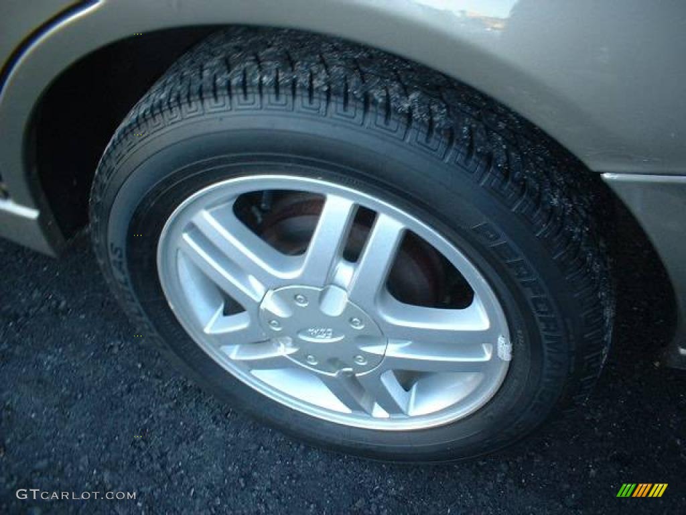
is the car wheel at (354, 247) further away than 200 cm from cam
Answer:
no
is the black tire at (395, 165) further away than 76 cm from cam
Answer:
yes
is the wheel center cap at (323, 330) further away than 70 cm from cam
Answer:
yes
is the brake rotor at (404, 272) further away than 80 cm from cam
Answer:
yes
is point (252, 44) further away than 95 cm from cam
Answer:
yes
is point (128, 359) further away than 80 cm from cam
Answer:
yes
